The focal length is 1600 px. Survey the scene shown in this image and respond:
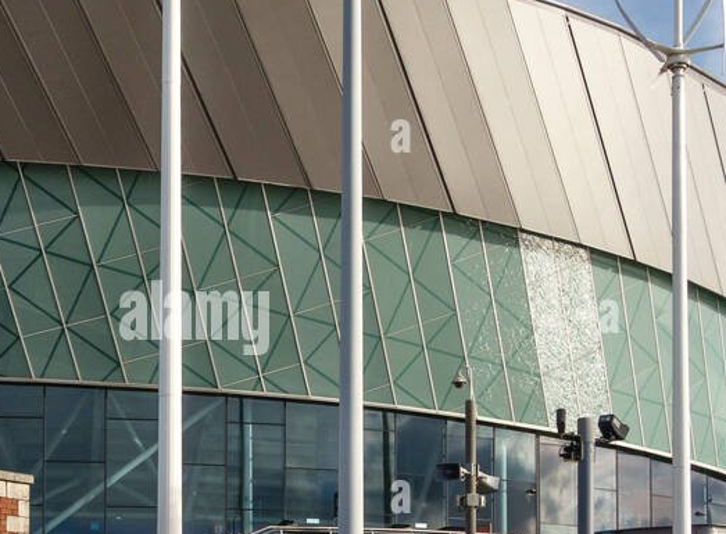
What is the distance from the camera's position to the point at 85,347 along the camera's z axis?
37236 millimetres

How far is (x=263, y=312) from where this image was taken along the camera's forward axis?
3914 centimetres

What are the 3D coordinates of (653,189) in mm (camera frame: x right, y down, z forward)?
(8392, -2223, 48208)

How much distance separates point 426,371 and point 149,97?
10.0 metres

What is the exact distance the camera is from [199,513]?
123 feet

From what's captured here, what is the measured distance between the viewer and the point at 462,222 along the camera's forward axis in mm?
42602

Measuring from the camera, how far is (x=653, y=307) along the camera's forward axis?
47.9 metres

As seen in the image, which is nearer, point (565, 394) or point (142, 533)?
point (142, 533)

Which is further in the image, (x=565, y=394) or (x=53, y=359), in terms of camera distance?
(x=565, y=394)

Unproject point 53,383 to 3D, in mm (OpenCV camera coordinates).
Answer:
(-7193, 2695, 36820)

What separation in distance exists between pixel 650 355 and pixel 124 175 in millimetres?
17520

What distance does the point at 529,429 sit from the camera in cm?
4366

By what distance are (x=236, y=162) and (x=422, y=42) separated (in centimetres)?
602

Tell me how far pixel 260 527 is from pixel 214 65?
36.1 feet

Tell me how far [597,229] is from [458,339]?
622cm

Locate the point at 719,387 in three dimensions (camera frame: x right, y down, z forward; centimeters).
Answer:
(1099, 378, 5098)

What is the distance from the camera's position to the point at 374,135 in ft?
133

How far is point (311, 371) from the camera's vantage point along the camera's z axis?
3922cm

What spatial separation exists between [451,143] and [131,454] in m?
11.9

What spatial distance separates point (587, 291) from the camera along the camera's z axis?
150ft

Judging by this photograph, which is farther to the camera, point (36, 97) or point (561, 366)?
point (561, 366)
